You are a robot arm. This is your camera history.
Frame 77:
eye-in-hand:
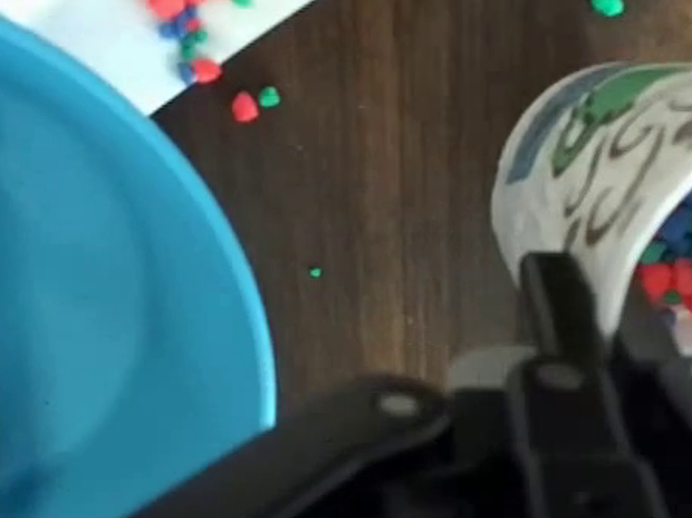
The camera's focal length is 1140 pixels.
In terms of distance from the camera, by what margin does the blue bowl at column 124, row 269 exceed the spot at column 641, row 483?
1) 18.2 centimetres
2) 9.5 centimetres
1
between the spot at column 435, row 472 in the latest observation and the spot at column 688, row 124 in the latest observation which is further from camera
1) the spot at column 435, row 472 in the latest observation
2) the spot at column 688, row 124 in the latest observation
2
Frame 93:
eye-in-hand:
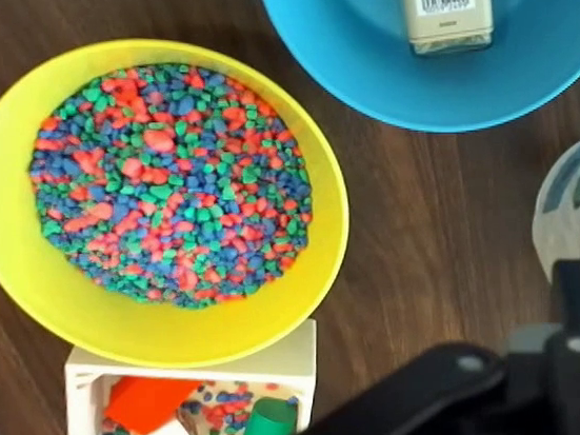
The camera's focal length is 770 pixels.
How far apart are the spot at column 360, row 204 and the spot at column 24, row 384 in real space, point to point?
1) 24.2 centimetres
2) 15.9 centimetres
1
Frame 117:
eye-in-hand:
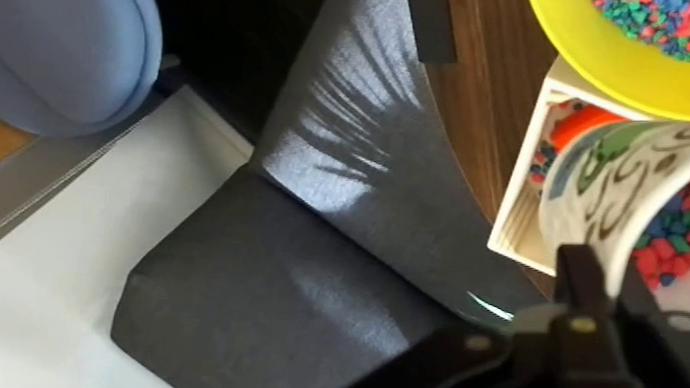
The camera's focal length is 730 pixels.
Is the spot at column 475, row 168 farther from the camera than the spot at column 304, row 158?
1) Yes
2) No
2
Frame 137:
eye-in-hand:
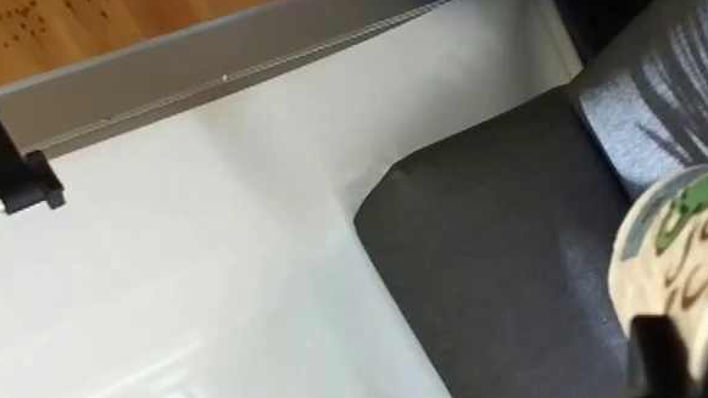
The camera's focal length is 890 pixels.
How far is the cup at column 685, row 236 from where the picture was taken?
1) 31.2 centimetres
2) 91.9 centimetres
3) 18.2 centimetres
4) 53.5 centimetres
3
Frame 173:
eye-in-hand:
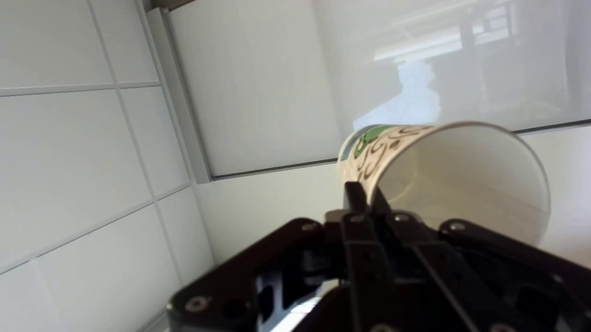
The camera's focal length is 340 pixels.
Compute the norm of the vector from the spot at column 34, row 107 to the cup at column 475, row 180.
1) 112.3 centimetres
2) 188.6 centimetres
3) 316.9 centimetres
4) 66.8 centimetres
2
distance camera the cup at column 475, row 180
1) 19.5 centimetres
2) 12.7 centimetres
1
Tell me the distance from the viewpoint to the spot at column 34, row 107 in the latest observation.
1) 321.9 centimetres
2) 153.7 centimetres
2
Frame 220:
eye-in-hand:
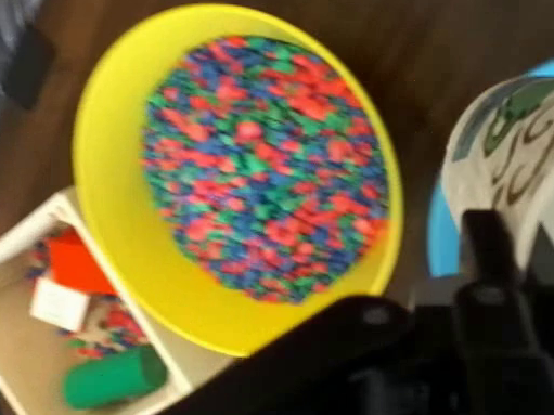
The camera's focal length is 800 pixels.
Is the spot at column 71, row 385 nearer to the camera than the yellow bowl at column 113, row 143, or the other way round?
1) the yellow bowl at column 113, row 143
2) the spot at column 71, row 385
1
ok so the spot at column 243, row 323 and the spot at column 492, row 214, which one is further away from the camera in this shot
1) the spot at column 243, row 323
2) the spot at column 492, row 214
1
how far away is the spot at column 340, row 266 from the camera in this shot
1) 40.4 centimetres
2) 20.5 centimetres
1
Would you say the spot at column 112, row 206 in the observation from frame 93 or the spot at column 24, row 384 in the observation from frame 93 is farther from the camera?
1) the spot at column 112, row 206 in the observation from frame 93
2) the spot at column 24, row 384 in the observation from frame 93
2
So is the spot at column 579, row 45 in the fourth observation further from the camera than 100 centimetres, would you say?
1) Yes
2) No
1
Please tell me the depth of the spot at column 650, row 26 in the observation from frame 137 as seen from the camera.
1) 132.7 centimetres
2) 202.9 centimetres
1
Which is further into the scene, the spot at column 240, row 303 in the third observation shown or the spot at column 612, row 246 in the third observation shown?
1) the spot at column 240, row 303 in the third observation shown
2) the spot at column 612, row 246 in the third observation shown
1
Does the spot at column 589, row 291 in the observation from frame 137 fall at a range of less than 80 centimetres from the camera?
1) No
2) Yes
1
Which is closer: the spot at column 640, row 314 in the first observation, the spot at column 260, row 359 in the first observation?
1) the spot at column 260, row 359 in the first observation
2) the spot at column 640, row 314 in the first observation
2
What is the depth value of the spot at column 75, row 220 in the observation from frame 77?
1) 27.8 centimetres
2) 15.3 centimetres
1
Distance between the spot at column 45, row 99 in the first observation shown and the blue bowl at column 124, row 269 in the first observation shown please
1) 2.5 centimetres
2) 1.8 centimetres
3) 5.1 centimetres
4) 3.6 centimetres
3
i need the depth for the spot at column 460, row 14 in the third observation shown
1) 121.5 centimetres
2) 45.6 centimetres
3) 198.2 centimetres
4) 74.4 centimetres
2
